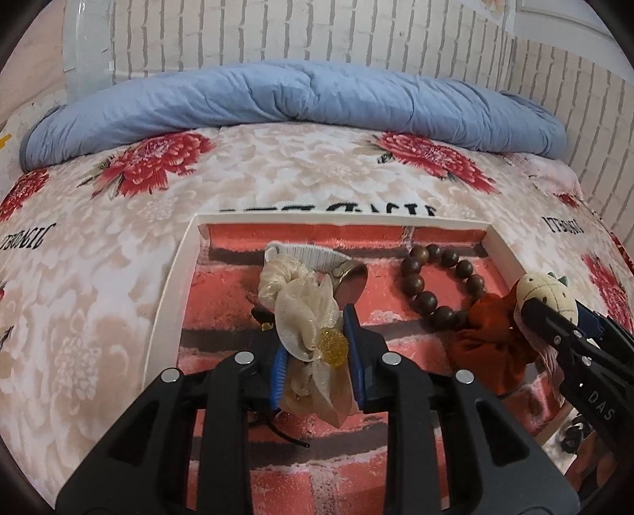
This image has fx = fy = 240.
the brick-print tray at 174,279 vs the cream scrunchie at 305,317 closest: The cream scrunchie.
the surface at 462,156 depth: 506 millimetres.
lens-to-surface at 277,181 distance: 310 millimetres.
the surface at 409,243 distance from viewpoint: 245 millimetres.
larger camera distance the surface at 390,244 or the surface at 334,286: The surface at 390,244.
